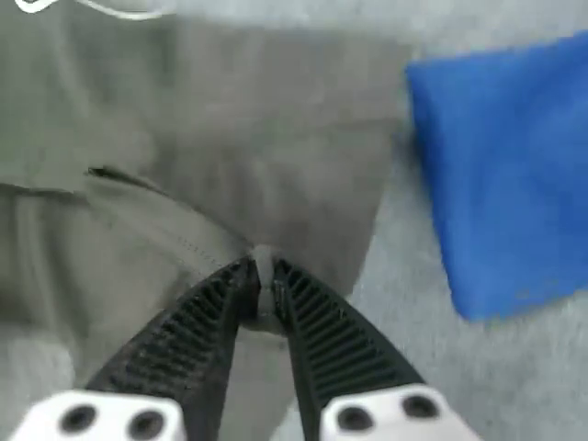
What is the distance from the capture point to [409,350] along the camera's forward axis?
24.9cm

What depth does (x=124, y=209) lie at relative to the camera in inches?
8.64

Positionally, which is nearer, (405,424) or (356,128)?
(405,424)

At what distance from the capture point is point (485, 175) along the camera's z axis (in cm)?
22.1

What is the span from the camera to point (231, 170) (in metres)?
0.226

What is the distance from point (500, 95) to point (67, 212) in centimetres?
23.8

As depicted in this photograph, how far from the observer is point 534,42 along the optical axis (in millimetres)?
238

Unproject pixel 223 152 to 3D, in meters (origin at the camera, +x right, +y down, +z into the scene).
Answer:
(-0.035, -0.033, 0.225)

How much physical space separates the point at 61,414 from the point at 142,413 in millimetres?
14

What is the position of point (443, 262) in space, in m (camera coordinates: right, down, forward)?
(0.087, 0.027, 0.236)

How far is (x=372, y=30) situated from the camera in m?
0.233

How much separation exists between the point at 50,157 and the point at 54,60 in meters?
0.050

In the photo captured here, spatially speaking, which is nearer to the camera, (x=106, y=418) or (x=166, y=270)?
(x=106, y=418)

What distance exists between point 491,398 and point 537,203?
0.402 feet

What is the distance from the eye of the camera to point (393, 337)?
24.8cm

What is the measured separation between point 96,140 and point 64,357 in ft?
0.399

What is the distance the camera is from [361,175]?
228mm

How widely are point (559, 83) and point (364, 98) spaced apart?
102 mm

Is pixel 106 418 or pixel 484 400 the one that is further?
pixel 484 400

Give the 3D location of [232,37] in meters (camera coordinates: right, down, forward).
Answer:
(-0.030, -0.096, 0.225)

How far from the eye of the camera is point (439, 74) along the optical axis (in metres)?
0.223
